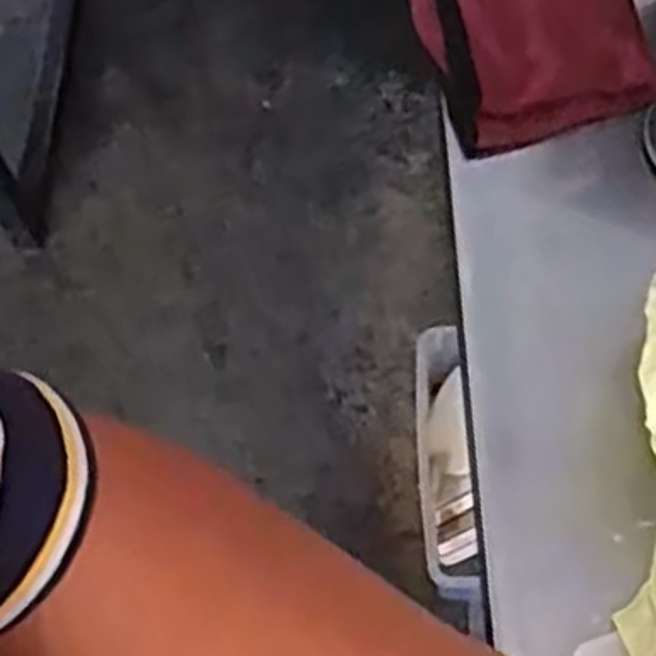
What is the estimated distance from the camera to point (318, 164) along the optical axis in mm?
1612

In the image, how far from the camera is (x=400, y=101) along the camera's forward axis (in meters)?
1.631

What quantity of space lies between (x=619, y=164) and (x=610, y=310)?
0.317 ft

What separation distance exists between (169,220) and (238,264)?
0.112 meters

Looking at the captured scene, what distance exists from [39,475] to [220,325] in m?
1.254

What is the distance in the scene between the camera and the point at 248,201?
161.1 centimetres

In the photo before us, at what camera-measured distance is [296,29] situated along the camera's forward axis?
68.13 inches

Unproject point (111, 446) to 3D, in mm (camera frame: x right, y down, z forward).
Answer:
(-65, 36, 351)

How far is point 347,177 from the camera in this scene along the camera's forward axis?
1.594 meters

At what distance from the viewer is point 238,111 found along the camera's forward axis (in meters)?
1.679

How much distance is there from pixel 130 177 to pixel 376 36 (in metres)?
0.406

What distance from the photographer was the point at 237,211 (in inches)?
63.39

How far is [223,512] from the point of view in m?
0.371

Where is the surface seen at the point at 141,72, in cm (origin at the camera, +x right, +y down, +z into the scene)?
(-26.2, -36.2, 170.6)

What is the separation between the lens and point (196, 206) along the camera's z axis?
160.4 cm

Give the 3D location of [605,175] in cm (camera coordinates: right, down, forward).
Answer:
(16.7, -9.1, 69.1)

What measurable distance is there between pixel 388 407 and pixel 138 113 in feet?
1.852
